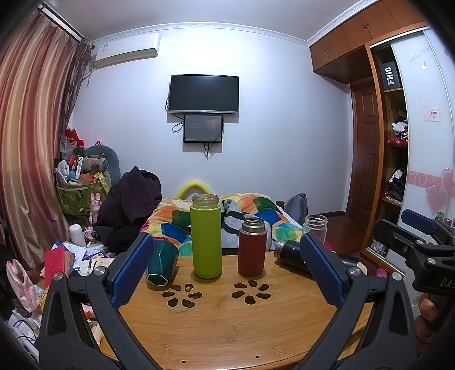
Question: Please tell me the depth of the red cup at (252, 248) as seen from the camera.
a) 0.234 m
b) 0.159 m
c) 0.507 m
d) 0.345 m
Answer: d

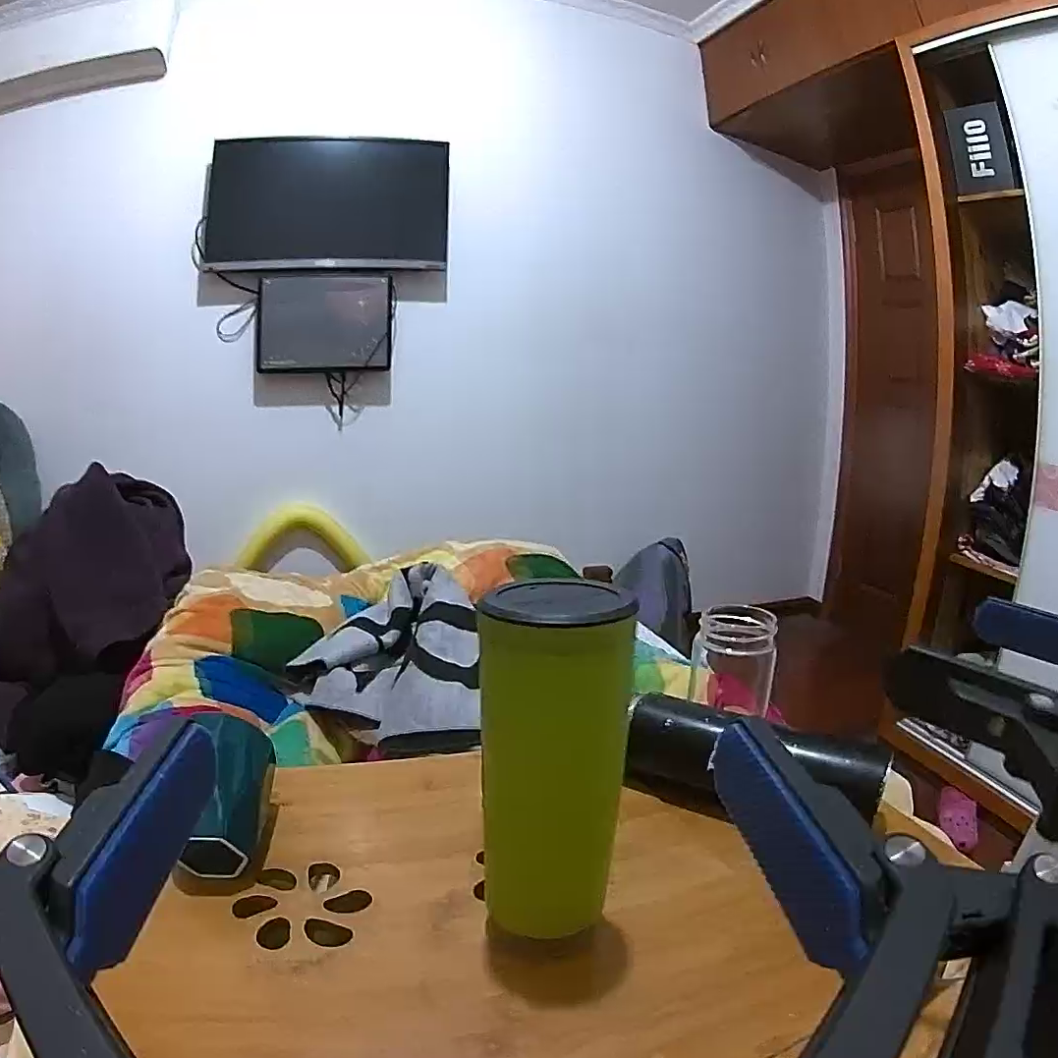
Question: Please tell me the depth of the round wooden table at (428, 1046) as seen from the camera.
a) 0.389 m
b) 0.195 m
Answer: b

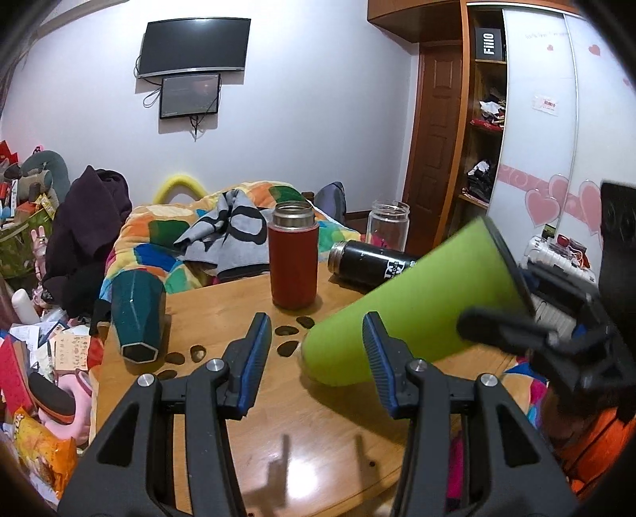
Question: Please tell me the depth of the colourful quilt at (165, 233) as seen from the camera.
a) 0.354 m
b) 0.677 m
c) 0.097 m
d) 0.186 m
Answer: b

